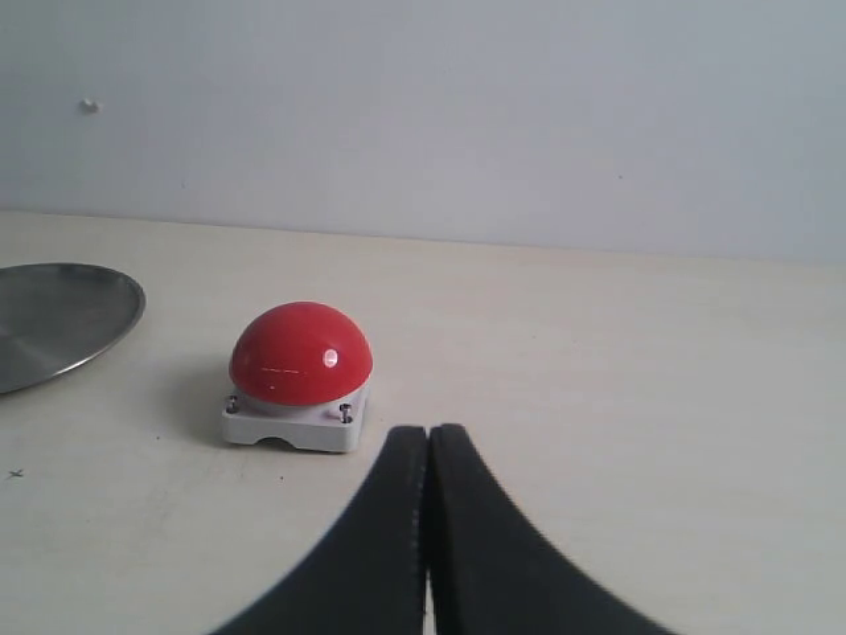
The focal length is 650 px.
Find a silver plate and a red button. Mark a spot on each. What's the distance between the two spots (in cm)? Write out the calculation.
Silver plate: at (66, 314), depth ≈ 54.4 cm
Red button: at (300, 356), depth ≈ 38.8 cm
Gap across the image ≈ 22.2 cm
Depth gap = 54.4 - 38.8 = 15.6 cm
Total distance = sqrt(gap across the image^2 + depth gap^2) = sqrt(22.2^2 + 15.6^2) = 27.1 cm
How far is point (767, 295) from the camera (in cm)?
61.9
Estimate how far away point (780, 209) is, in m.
0.666
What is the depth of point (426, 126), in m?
0.665
